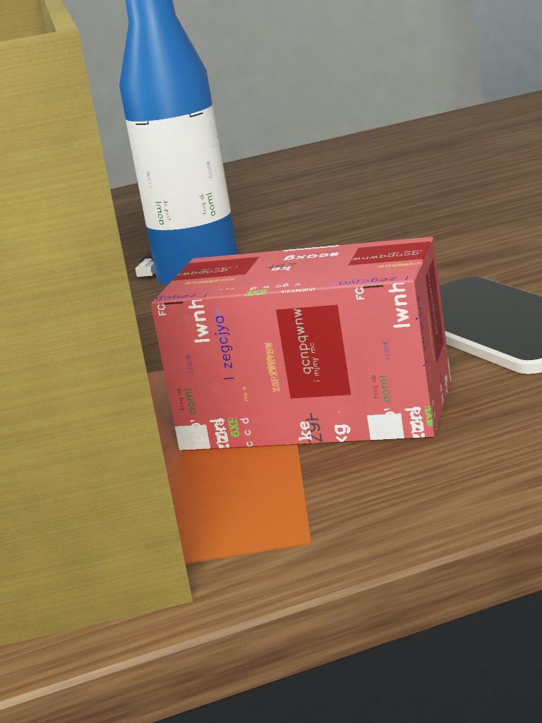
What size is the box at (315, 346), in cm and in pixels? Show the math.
Actual size ≈ 14.2 cm
Endpoints: (162, 361), (445, 335)
Apparent size = √((445 - 162)² + (361 - 335)²) = 284 px
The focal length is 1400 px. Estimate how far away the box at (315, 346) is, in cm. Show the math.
Depth = focal length · actual size / apparent size = 1400 · 14.2 / 284 = 70.0 cm
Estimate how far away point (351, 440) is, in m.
0.664
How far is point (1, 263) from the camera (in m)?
0.492
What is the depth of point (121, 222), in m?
1.181
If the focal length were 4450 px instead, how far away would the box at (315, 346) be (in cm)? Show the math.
Depth = focal length · actual size / apparent size = 4450 · 14.2 / 284 = 222.5 cm
